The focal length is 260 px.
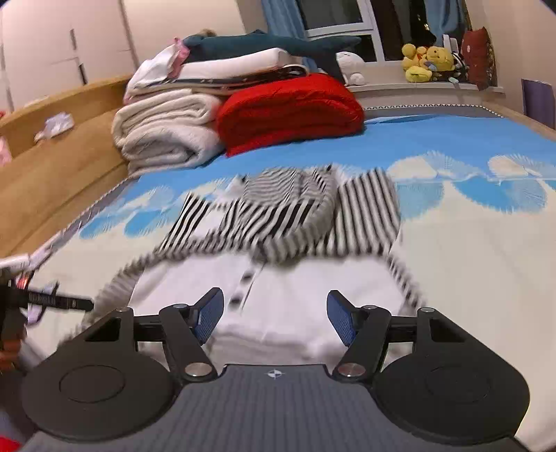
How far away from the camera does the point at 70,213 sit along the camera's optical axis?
3.025 ft

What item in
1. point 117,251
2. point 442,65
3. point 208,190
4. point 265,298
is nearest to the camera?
point 265,298

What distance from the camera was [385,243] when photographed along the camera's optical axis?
0.393m

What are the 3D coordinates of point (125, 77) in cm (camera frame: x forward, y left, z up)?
(113.8, 90.6, 92.6)

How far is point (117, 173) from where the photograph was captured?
1186 millimetres

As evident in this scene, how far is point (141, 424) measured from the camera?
0.035 meters

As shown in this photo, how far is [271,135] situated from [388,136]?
1.480 feet

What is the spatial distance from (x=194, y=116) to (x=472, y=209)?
1071 millimetres

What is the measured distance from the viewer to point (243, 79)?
95.4 cm

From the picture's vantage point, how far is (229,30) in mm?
1140

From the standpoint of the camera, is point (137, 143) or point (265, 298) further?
point (137, 143)

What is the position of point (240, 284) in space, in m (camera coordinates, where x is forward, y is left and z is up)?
(0.401, 0.059, -0.081)

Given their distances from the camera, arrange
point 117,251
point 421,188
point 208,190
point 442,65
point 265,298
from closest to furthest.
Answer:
point 265,298 < point 421,188 < point 117,251 < point 208,190 < point 442,65

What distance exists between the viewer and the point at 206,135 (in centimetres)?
102.4

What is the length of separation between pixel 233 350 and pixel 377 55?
94.80 inches

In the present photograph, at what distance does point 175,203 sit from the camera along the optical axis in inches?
30.07

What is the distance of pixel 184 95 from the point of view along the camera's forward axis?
987 millimetres

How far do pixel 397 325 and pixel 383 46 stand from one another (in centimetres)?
246.2

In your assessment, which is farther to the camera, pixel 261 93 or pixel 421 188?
pixel 261 93

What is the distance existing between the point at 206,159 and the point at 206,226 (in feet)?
1.999

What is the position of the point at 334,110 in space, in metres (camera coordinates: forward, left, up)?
(0.857, -0.208, 0.450)

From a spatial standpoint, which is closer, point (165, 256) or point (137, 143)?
point (165, 256)

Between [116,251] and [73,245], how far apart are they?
1.118ft
